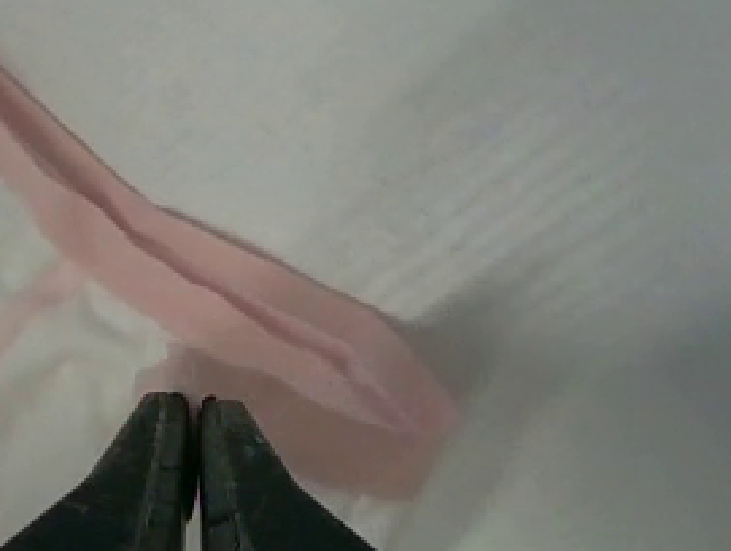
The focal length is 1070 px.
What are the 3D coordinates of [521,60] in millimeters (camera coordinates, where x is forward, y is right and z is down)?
(234, 32, -46)

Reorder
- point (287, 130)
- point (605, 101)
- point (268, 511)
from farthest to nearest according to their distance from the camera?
1. point (287, 130)
2. point (605, 101)
3. point (268, 511)

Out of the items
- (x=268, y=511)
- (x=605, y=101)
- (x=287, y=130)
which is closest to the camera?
(x=268, y=511)

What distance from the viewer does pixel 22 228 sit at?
10.66 inches

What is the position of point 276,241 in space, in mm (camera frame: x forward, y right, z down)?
(250, -21, -8)

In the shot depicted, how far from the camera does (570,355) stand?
0.232 meters

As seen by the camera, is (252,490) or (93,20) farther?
(93,20)

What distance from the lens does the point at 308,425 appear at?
249 millimetres

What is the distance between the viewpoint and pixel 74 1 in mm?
265

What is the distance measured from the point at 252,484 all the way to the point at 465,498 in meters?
0.141

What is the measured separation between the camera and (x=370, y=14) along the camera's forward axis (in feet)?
0.796

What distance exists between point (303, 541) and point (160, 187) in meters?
0.179

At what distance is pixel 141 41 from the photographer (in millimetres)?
259

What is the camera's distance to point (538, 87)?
232 millimetres

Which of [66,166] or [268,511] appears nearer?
[268,511]

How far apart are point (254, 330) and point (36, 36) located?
0.098 meters

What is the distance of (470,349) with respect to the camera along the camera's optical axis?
0.238 meters

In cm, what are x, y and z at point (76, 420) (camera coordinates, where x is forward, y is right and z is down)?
(26.7, -7.5, 3.7)

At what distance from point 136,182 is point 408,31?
3.00 inches

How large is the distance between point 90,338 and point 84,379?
0.035 ft

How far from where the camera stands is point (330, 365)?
24.7 cm

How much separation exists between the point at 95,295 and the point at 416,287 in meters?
0.083

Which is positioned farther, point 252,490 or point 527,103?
point 527,103
